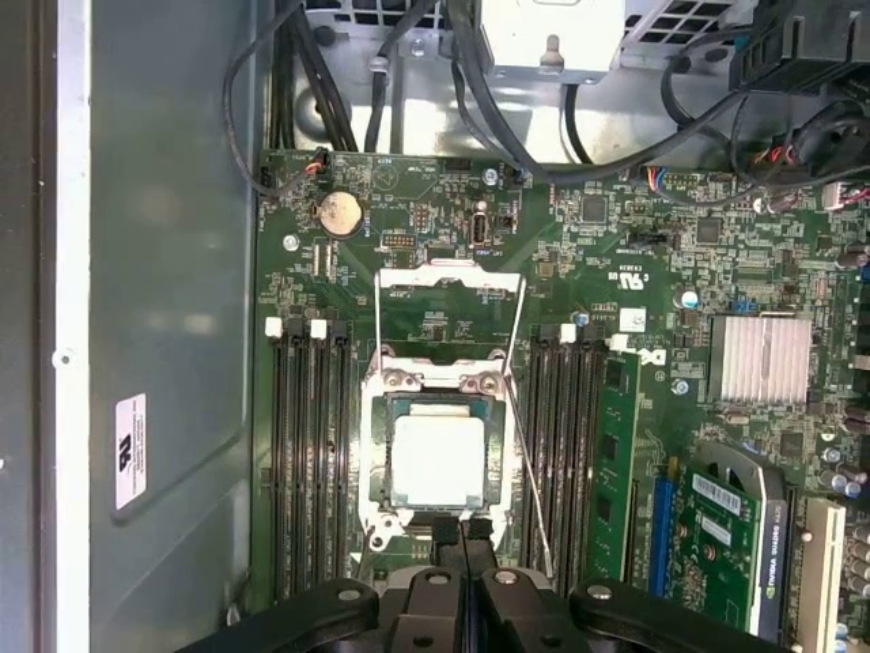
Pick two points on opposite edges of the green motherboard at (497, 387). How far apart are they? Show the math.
True span ≈ 30.2 cm
Edges: (254, 379), (851, 401)
Span in the image = sqrt((851 - 254)^2 + (401 - 379)^2) = 597 px
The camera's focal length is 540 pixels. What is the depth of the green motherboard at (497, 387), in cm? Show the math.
Depth = focal length * true span / span in the image = 540 * 30.2 / 597 = 27.3 cm
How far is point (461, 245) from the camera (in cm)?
26.3
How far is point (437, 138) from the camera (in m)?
0.273
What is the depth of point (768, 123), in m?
0.273
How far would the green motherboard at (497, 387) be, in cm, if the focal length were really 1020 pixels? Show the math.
Depth = focal length * true span / span in the image = 1020 * 30.2 / 597 = 51.6 cm
